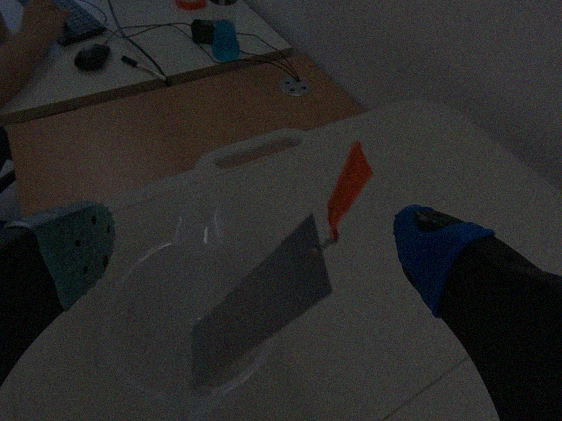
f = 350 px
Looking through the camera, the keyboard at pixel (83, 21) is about 87.6 cm away.
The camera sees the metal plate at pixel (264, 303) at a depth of 18.1 cm.
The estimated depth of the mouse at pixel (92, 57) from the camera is 77.6 cm.
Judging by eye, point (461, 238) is 8.6 cm from the camera.
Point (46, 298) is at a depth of 8.7 cm.
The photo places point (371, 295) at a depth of 28.4 cm.
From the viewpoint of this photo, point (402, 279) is 29.4 cm away.
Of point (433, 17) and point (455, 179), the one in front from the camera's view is point (455, 179).
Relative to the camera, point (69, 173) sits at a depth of 61.7 cm.
